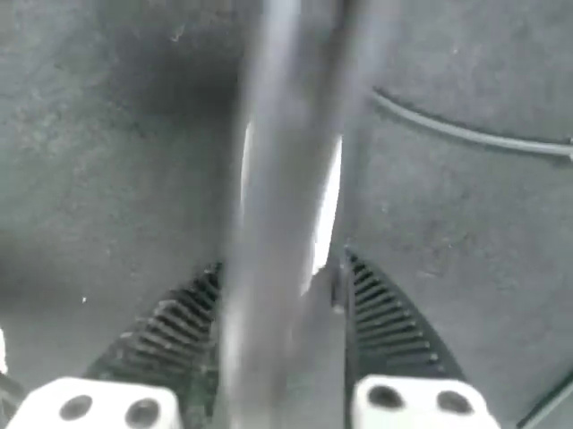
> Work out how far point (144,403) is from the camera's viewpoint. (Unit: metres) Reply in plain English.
The camera is separated from point (144,403) by 0.075 metres.
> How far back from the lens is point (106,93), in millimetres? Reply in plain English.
Looking through the camera, point (106,93) is about 124 millimetres away.
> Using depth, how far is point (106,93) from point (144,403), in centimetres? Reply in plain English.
Point (106,93) and point (144,403) are 9.1 centimetres apart.
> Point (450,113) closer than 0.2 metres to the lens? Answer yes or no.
yes
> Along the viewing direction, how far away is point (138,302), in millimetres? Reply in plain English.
In this image, the depth of point (138,302) is roughly 173 millimetres.
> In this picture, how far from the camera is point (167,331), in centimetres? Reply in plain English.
Measured from the camera, point (167,331) is 9.5 centimetres away.
